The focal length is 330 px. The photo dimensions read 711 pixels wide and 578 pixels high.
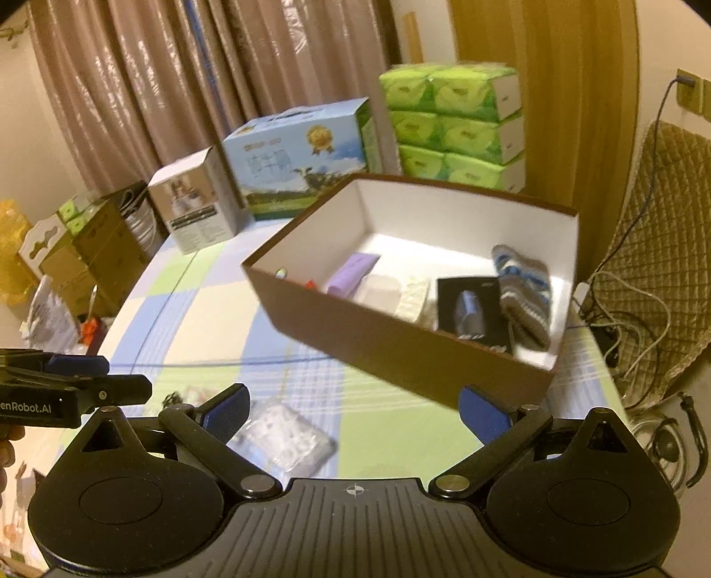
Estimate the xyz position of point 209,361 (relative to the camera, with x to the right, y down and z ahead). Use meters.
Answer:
(-0.204, 0.076, 0.441)

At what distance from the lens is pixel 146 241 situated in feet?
4.577

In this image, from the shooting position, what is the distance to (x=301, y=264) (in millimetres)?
459

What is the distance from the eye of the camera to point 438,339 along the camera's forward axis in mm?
252

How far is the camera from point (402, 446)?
0.309 metres

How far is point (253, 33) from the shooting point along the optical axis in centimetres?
99.9

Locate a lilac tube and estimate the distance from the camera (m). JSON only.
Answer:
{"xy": [353, 273], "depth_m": 0.473}

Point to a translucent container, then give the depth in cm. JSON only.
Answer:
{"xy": [380, 289], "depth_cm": 46.4}

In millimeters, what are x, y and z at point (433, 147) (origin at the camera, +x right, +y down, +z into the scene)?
(159, -314, 588)

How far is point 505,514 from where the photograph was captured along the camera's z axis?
4.6 cm

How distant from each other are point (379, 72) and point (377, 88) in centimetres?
7.6

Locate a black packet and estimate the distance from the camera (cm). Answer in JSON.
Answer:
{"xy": [473, 304], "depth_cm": 35.2}

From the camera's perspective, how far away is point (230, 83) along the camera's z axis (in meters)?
1.141

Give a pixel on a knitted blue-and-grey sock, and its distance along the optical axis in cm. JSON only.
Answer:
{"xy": [520, 293], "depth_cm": 33.1}

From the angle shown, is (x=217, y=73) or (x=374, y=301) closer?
(x=374, y=301)

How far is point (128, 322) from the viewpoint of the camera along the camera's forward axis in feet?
1.800

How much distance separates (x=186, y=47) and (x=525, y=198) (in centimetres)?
153.6

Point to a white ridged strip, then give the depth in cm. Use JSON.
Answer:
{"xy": [413, 298], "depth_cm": 38.3}

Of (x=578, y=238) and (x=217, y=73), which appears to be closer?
(x=578, y=238)

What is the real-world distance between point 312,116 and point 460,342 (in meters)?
0.487

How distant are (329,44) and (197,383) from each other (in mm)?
1382

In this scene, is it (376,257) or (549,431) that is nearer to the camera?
(549,431)
